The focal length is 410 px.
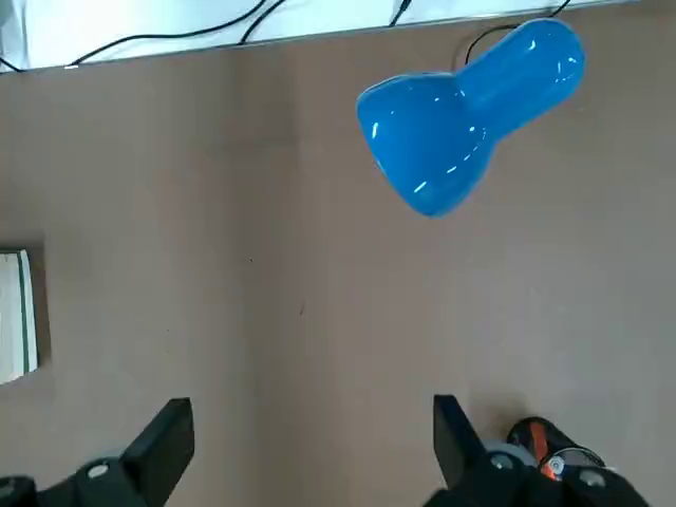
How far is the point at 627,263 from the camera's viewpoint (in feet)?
1.886

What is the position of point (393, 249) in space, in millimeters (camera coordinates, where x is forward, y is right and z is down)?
(573, 75, -8)

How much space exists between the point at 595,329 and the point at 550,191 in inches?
8.09

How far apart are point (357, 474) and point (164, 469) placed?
20.96 inches

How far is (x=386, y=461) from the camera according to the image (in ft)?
1.903

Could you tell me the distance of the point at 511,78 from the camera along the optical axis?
24.5 cm

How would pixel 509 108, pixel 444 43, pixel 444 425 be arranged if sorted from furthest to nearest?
1. pixel 444 43
2. pixel 509 108
3. pixel 444 425

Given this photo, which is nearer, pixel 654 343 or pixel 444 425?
pixel 444 425

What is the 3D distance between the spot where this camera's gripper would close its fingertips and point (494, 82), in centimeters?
21.2

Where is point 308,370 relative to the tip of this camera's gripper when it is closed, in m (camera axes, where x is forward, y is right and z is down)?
(0.420, -0.034, 0.107)

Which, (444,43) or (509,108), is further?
(444,43)

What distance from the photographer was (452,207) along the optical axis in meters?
0.295

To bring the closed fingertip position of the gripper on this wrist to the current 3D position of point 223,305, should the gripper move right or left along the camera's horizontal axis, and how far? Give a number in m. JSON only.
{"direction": "left", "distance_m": 0.154}

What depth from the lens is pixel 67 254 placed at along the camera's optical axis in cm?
57.2

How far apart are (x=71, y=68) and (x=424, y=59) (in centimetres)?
49.4

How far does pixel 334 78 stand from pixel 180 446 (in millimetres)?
538

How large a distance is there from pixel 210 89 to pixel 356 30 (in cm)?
22.1

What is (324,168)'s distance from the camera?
57.0 centimetres

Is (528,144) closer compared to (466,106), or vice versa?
(466,106)

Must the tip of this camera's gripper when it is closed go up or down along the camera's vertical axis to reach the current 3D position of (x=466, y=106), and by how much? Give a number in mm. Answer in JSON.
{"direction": "up", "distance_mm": 149}

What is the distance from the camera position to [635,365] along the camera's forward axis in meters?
0.579

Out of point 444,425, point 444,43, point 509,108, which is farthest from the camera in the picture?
point 444,43

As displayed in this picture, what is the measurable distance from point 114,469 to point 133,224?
0.538 m

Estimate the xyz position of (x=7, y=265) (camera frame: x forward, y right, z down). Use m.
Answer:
(0.538, -0.440, 0.014)

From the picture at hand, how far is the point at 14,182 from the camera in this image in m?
0.570

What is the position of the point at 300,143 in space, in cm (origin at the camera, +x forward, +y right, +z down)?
(56.9, -5.4, -15.6)

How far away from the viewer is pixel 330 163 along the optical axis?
570mm
